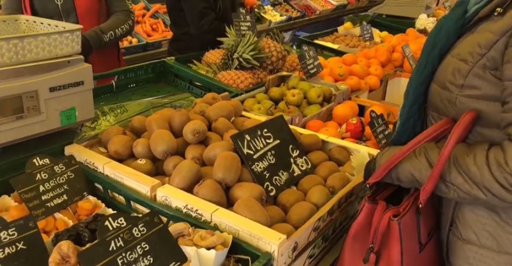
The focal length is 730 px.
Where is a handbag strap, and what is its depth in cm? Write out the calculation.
Position in the image: (446, 153)
Edges: (419, 206), (472, 110)
Size in pixels = sqrt((472 - 419)**2 + (206 - 110)**2) = 110 px
Physical size ~ 20.9 cm
Depth = focal length * physical size / size in pixels = 730 * 20.9 / 110 = 138.7 cm
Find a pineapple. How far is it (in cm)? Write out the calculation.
Position in the image: (237, 79)
Edges: (216, 75), (257, 82)
Size in pixels = sqrt((257 - 216)**2 + (82 - 75)**2) = 42 px
Physical size ~ 13.1 cm
Depth = focal length * physical size / size in pixels = 730 * 13.1 / 42 = 227.7 cm
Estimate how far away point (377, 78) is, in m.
2.49
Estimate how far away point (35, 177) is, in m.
1.47
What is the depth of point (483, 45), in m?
1.38
